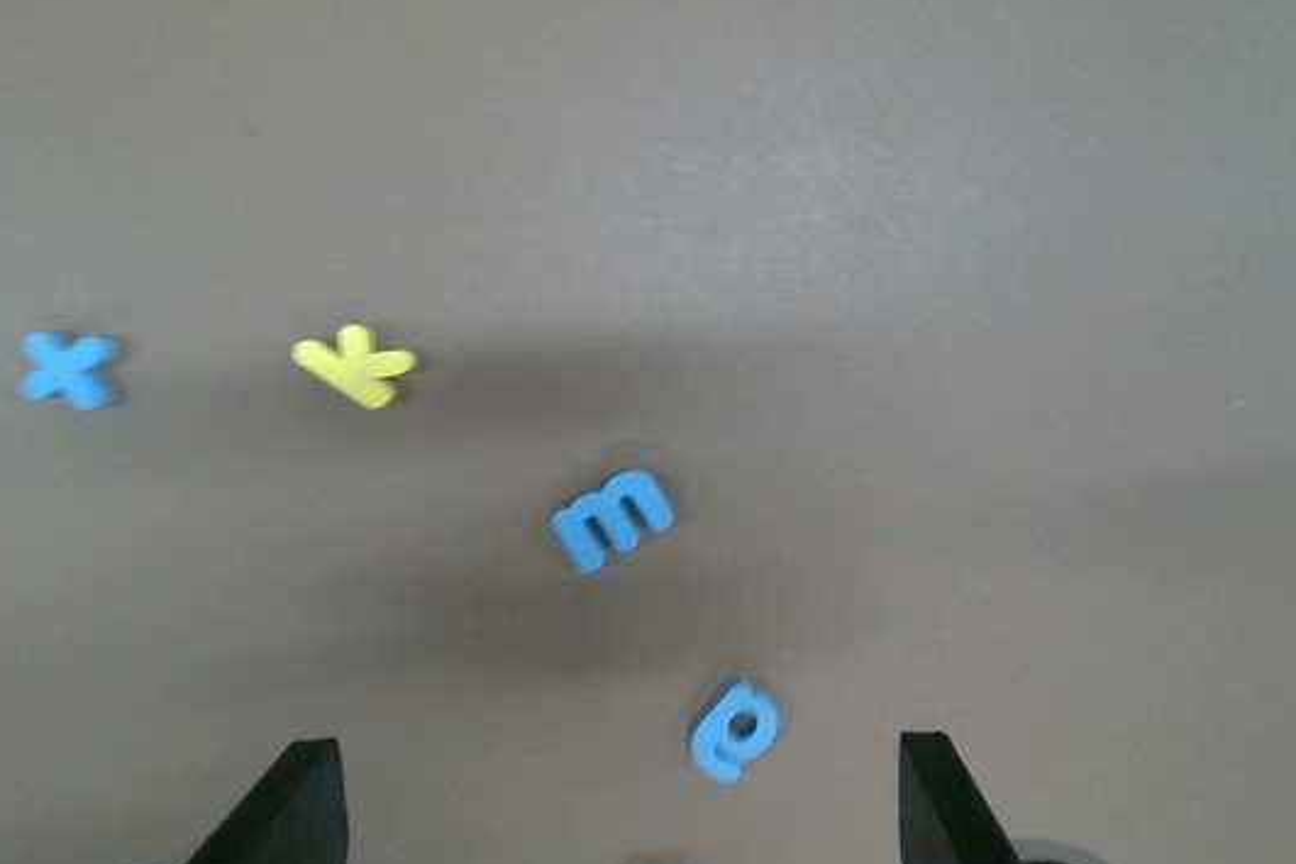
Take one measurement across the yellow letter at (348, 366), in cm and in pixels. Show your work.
True size ≈ 2.3 cm
Endpoints: (334, 390), (371, 330)
Apparent size = √((371 − 334)² + (390 − 330)²) = 70 px
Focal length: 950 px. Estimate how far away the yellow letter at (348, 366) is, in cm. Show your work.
Depth = focal length × true size / apparent size = 950 × 2.3 / 70 = 31.2 cm
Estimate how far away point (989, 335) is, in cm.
32.4
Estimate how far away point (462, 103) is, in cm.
30.8
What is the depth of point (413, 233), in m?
0.312
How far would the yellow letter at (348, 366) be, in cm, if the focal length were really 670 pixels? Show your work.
Depth = focal length × true size / apparent size = 670 × 2.3 / 70 = 22.0 cm
